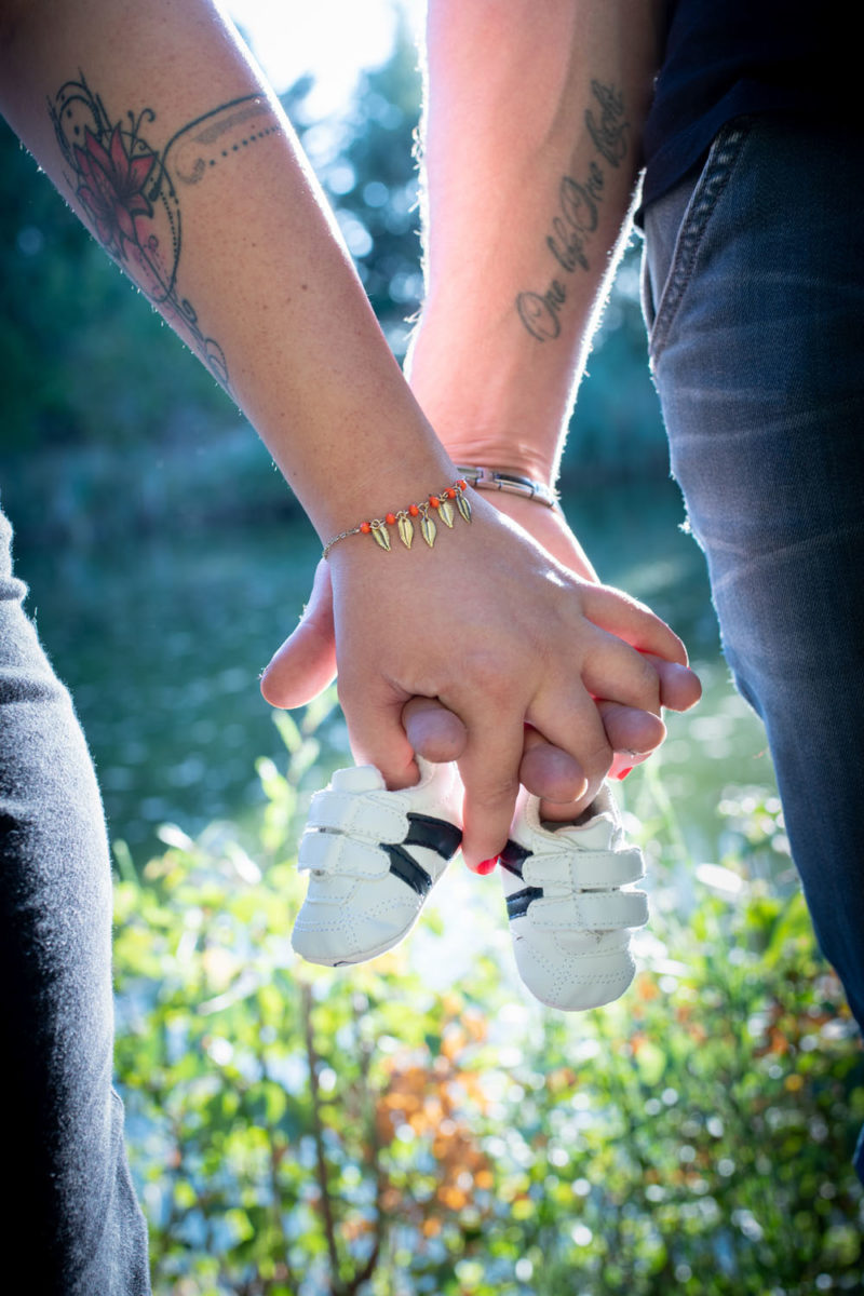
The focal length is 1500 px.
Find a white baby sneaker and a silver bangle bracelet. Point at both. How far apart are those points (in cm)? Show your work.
White baby sneaker: at (572, 903), depth ≈ 55.9 cm
Silver bangle bracelet: at (508, 484), depth ≈ 67.7 cm
Difference across the image ≈ 17.1 cm
Depth difference = 67.7 - 55.9 = 11.8 cm
Total distance = √(difference across the image² + depth difference²) = √(17.1² + 11.8²) = 20.8 cm
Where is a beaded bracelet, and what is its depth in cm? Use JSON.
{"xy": [409, 517], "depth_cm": 54.7}
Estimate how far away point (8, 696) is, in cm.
46.8
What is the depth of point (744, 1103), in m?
0.89
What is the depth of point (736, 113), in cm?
59.3
